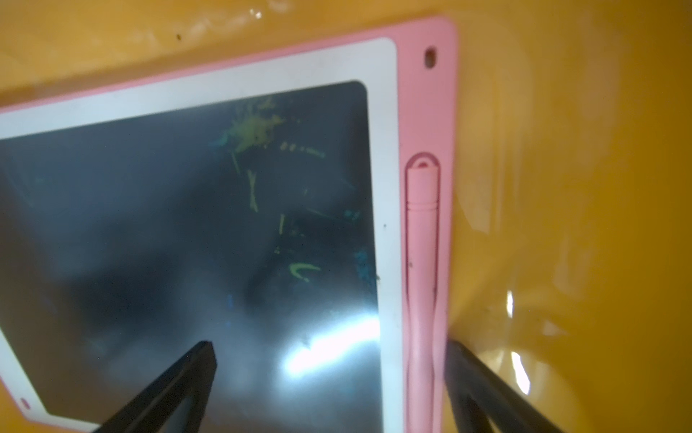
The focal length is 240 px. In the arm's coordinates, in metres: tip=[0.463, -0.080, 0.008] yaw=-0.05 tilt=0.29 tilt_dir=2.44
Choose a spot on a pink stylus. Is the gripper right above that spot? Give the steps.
Pink stylus: at (422, 262)
Going straight down, the gripper lands at: (334, 355)
Offset right in the picture ≈ 0.029 m
Offset up in the picture ≈ 0.041 m
Picture right, in the arm's axes = (cos(yaw), sin(yaw)) = (cos(-0.05), sin(-0.05)) = (0.999, -0.050)
Picture up, in the arm's axes = (-sin(yaw), cos(yaw)) = (0.050, 0.999)
Move = offset right * picture right + offset up * picture up = 0.029 * (0.999, -0.050) + 0.041 * (0.050, 0.999) = (0.031, 0.040) m
Target = tip + move = (0.463, -0.080) + (0.031, 0.040) = (0.494, -0.040) m
Distance to move = sqrt(0.031^2 + 0.040^2) = 0.051 m
Lined up (within 0.02 m)? 0.051 >= 0.02, so no
